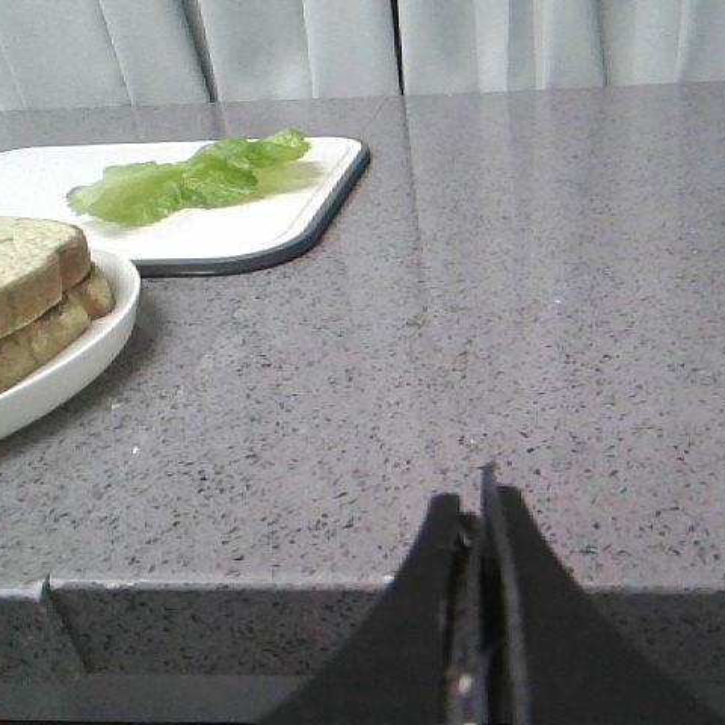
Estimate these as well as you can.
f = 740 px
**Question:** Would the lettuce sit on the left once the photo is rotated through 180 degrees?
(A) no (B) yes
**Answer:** (A) no

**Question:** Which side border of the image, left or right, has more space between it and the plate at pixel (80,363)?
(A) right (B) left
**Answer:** (A) right

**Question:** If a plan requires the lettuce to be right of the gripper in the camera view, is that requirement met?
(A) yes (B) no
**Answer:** (B) no

